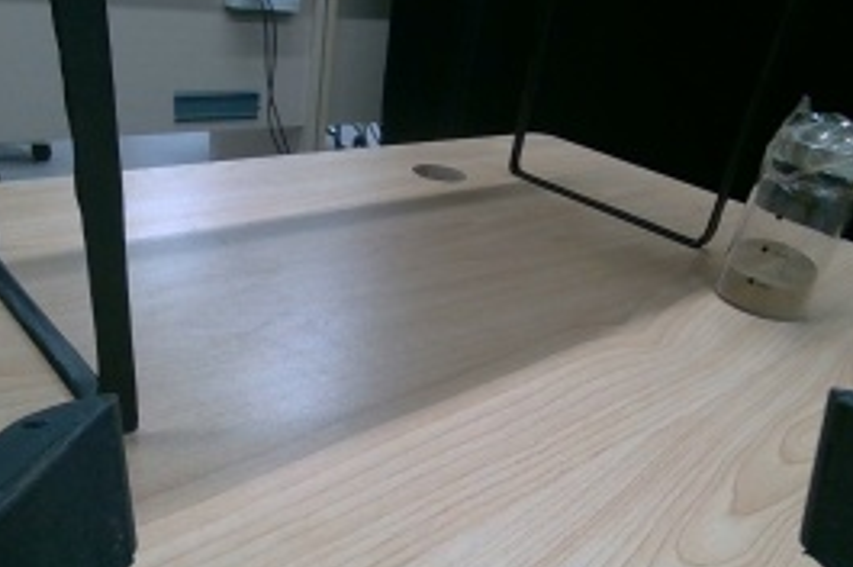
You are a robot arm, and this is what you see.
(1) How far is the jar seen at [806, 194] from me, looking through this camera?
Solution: 47.2cm
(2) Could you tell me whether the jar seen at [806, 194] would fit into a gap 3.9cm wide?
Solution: no
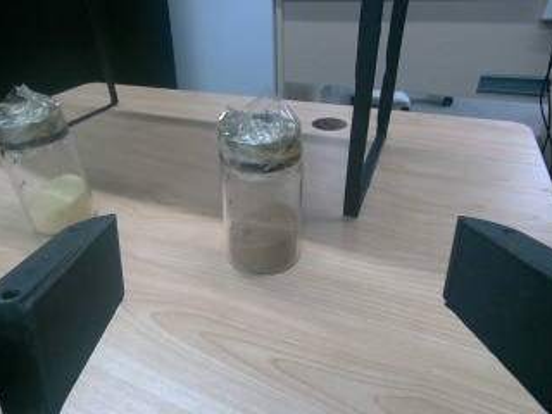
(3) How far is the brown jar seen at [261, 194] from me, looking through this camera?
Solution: 26.7cm
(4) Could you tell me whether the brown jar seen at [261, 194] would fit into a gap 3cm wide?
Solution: no
